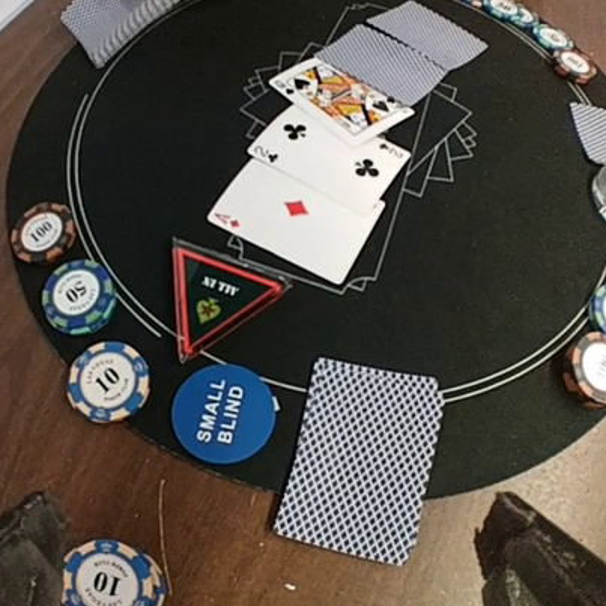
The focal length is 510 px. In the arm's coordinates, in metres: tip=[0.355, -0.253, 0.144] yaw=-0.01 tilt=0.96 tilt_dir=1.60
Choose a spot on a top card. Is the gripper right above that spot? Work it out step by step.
Top card: pixel (358, 113)
Going straight down, the gripper lands at: (283, 535)
Gap right in the image ≈ 0.051 m
Gap up in the image ≈ 0.251 m
Image right, in the arm's axes = (cos(yaw), sin(yaw)) = (cos(-0.01), sin(-0.01)) = (1.000, -0.010)
Image up, in the arm's axes = (-sin(yaw), cos(yaw)) = (0.010, 1.000)
Move = gap right × image right + gap up × image up = 0.051 × (1.000, -0.010) + 0.251 × (0.010, 1.000) = (0.054, 0.250) m
Target = tip + move = (0.355, -0.253) + (0.054, 0.250) = (0.409, -0.003) m
Length of the move = √(0.054² + 0.250²) = 0.256 m
Lined up (within 0.02 m)? 0.256 ≥ 0.02, so no
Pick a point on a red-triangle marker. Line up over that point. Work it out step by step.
Red-triangle marker: pixel (220, 290)
Going straight down, the gripper lands at: (283, 535)
Gap right in the image ≈ -0.032 m
Gap up in the image ≈ 0.120 m
Image right, in the arm's axes = (cos(yaw), sin(yaw)) = (cos(-0.01), sin(-0.01)) = (1.000, -0.010)
Image up, in the arm's axes = (-sin(yaw), cos(yaw)) = (0.010, 1.000)
Move = gap right × image right + gap up × image up = -0.032 × (1.000, -0.010) + 0.120 × (0.010, 1.000) = (-0.031, 0.120) m
Target = tip + move = (0.355, -0.253) + (-0.031, 0.120) = (0.324, -0.133) m
Length of the move = √((-0.031)² + 0.120²) = 0.124 m
Lined up to begin with (within 0.02 m)? 0.124 ≥ 0.02, so no
